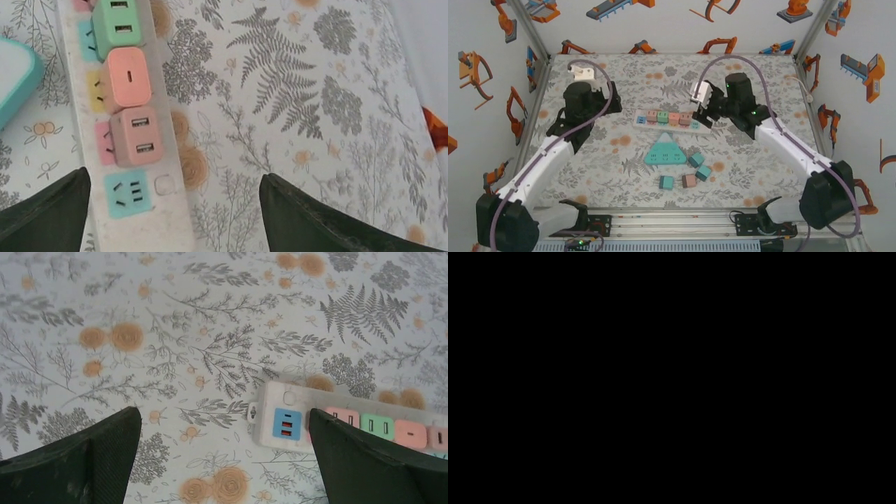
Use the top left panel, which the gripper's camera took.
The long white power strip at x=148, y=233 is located 16 cm from the end effector's fingertips.
